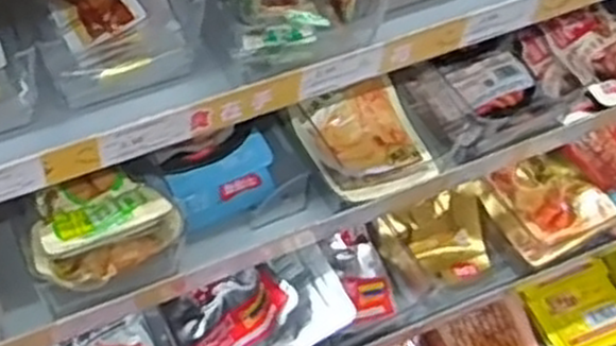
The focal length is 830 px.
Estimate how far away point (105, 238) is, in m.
0.473
